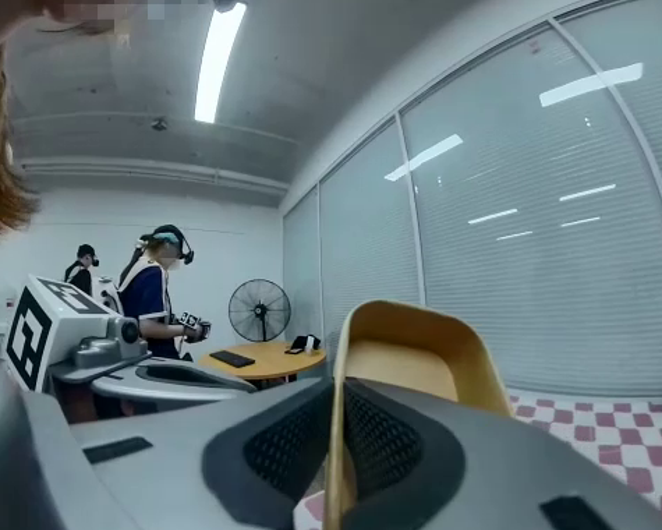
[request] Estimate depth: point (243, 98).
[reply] 215.1 cm
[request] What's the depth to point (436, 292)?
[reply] 95.6 cm
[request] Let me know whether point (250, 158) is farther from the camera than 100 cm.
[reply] yes
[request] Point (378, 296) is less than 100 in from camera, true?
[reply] yes
